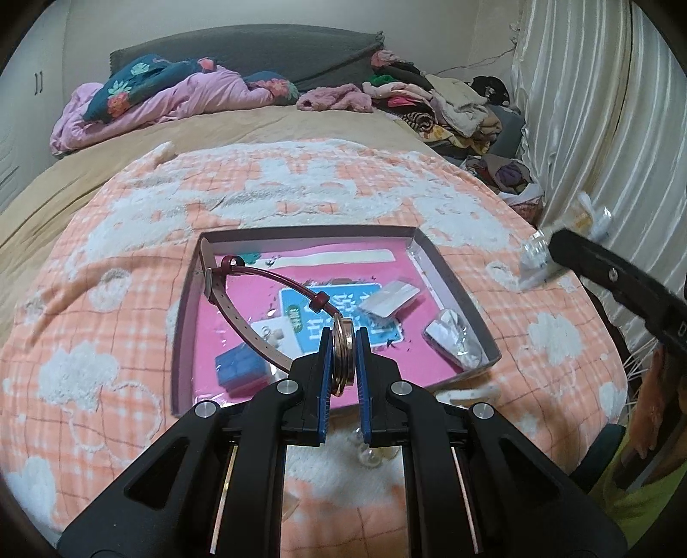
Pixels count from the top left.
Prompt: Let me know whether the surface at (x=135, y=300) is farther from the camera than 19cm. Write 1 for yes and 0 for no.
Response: 1

